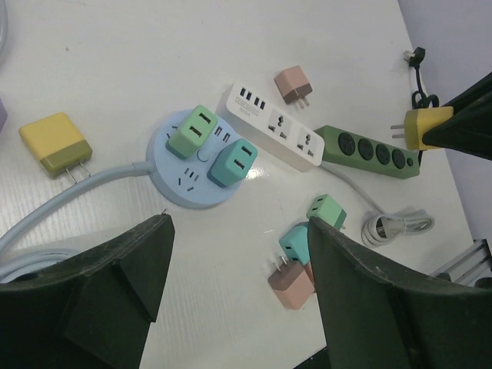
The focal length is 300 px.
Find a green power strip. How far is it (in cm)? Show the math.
Position in the image: (367, 151)
Edge pixels: (362, 169), (371, 140)
Size in the image = sqrt((371 - 362)^2 + (169 - 140)^2) = 30 px
Actual size: about 5.1 cm
Distance from the camera = focal length * actual size / size in the image = 300 * 5.1 / 30 = 51.0 cm
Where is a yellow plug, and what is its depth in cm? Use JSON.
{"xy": [421, 127], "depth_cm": 31.1}
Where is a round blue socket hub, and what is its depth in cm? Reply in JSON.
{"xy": [177, 175], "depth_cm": 30.6}
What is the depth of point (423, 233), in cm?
57.3
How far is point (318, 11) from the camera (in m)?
0.54
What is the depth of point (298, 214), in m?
0.42
